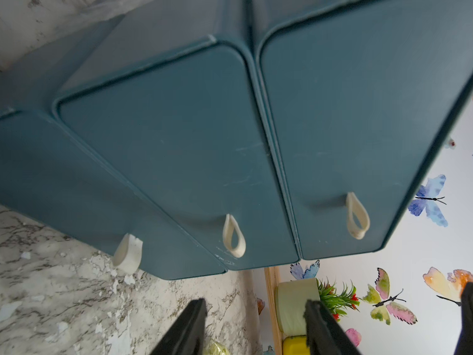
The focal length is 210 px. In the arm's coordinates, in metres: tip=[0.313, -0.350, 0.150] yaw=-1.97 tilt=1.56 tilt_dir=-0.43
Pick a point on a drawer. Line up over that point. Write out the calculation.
Drawer: pixel (369, 71)
Spot straight below the gripper: (20, 354)
Error right in the picture ~ -0.077 m, after correcting for the viewing angle (in raw pixels, the point is right of the landing spot)
Error up in the picture ~ 0.014 m
Picture right, in the arm's axes = (cos(yaw), sin(yaw)) = (cos(-1.97), sin(-1.97)) = (-0.389, -0.921)
Picture up, in the arm's axes = (-sin(yaw), cos(yaw)) = (0.921, -0.389)
Move = error right * picture right + error up * picture up = -0.077 * (-0.389, -0.921) + 0.014 * (0.921, -0.389) = (0.043, 0.065) m
Goal = tip + move = (0.313, -0.350) + (0.043, 0.065) = (0.356, -0.285) m
Length of the move = sqrt(0.043**2 + 0.065**2) = 0.078 m
Lined up before moving (within 0.02 m)? 0.078 >= 0.02, so no
